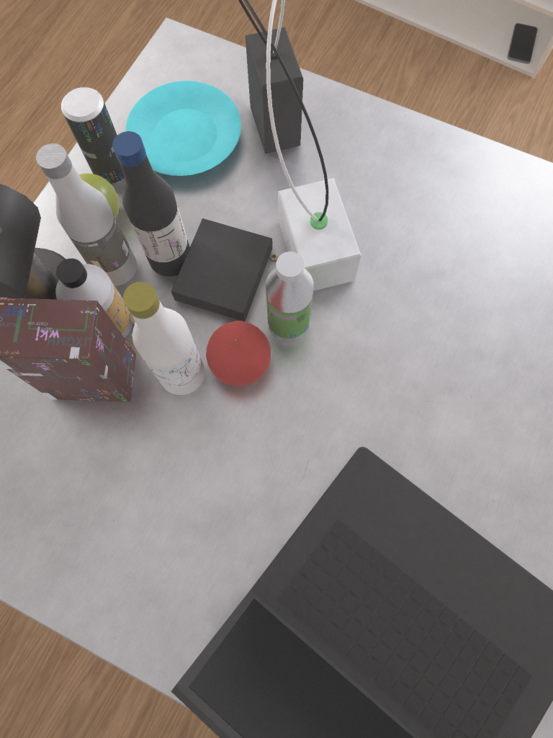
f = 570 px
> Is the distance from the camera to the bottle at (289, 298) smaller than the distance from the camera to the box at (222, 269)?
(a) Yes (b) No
(a) Yes
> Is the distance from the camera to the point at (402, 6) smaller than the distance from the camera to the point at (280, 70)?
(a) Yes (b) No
(b) No
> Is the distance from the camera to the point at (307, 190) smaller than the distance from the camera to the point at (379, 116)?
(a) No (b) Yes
(b) Yes
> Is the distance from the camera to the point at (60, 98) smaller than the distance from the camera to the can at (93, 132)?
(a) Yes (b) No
(b) No
